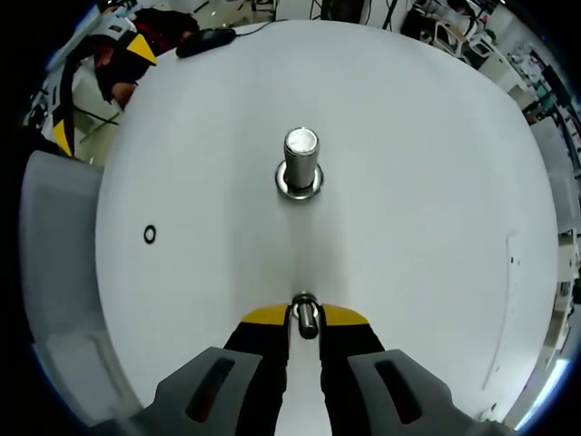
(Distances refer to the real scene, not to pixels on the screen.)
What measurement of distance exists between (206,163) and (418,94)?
27.4 centimetres

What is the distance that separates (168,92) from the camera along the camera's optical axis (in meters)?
0.18

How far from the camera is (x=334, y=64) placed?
0.18 m

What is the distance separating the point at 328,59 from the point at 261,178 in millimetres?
193

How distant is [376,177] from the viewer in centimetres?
15.6

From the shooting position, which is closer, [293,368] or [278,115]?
[293,368]

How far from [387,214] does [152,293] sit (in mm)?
229

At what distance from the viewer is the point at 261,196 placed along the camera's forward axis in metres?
0.15

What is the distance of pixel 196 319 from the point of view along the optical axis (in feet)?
0.44

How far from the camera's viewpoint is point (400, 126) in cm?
16.7

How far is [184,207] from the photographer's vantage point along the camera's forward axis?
0.495ft

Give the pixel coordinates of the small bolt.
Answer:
(306,313)

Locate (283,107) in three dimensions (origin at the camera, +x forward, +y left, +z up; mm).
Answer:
(168, 13, 114)

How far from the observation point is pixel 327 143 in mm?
161

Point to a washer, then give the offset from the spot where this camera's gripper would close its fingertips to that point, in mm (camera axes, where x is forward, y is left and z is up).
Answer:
(150, 232), offset (22, 146, 51)

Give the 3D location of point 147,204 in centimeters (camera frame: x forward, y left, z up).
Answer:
(15.2, 15.1, 1.8)

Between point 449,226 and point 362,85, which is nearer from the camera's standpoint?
point 449,226

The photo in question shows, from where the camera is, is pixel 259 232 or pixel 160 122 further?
pixel 160 122

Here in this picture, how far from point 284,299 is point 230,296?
44 millimetres
